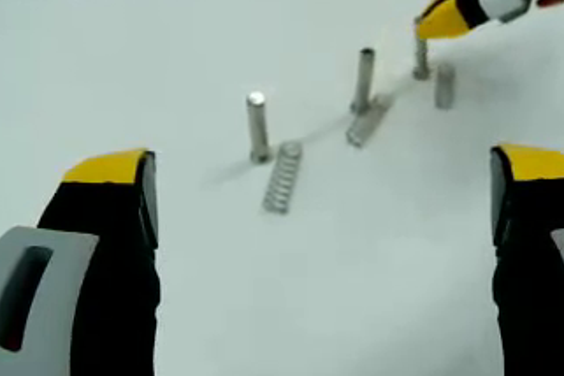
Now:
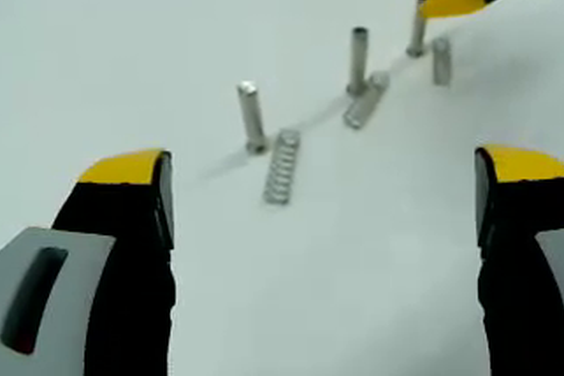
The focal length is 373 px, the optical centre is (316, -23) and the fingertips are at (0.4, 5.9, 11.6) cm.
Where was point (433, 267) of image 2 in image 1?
[434, 281]
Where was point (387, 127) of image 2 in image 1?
[388, 146]
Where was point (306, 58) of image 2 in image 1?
[313, 74]
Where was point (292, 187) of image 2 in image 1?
[292, 197]
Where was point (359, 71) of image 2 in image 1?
[364, 90]
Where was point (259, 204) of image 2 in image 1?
[259, 212]
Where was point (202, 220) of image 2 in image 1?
[203, 223]
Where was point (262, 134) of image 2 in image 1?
[266, 145]
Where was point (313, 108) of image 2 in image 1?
[316, 123]
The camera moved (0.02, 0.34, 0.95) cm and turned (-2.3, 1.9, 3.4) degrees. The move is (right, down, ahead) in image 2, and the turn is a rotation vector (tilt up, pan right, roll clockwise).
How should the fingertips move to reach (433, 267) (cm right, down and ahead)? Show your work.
In image 1: (434, 281)
Lens distortion: too large to triangulate
Depth ~ 14.9 cm
Right of the camera ~ 6.3 cm
Down from the camera ~ 15.7 cm
From the fingertips = (right, down, depth) - fingertips = (6.3, 15.7, 14.9) - (0.4, 5.9, 11.6) = (5.9, 9.8, 3.3) cm
If I closed now, would that point be between the fingertips? no
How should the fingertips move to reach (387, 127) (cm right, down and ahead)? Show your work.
In image 1: (388, 146)
Lens distortion: too large to triangulate
Depth ~ 24.9 cm
Right of the camera ~ 5.1 cm
Down from the camera ~ 10.8 cm
From the fingertips = (right, down, depth) - fingertips = (5.1, 10.8, 24.9) - (0.4, 5.9, 11.6) = (4.7, 4.9, 13.3) cm
If I closed now, would that point be between the fingertips? no
